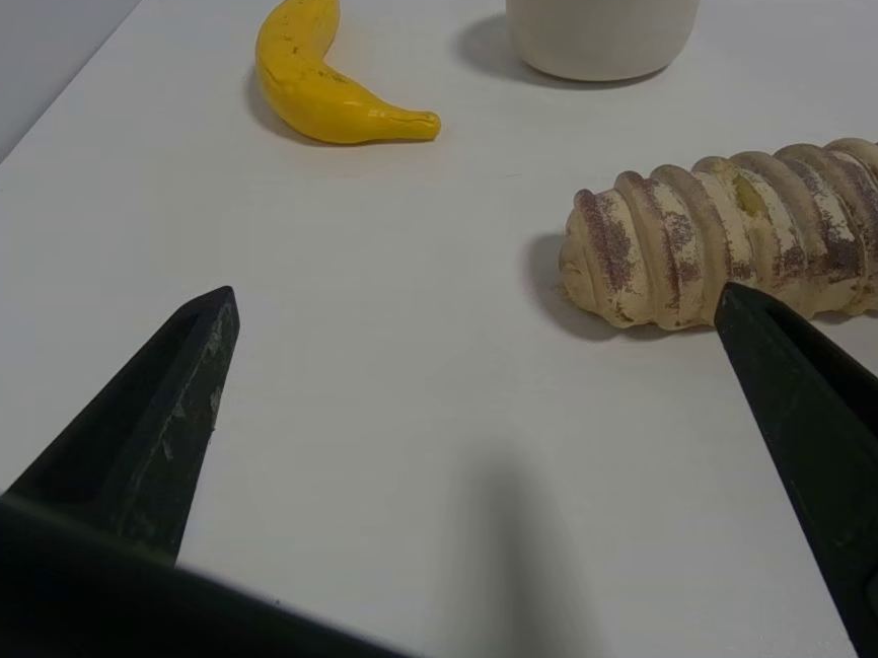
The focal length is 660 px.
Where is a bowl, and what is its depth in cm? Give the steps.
Location: (606, 11)
Opposite edges: (507, 17), (696, 17)
Span in pixels = 696 - 507 = 189 px
Actual span: about 10.1 cm
Depth = focal length * actual span / span in pixels = 660 * 10.1 / 189 = 35.3 cm
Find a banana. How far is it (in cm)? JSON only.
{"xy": [318, 78], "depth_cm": 33.3}
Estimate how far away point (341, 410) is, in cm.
22.5
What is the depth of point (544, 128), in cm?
34.1
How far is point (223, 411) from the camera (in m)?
0.230
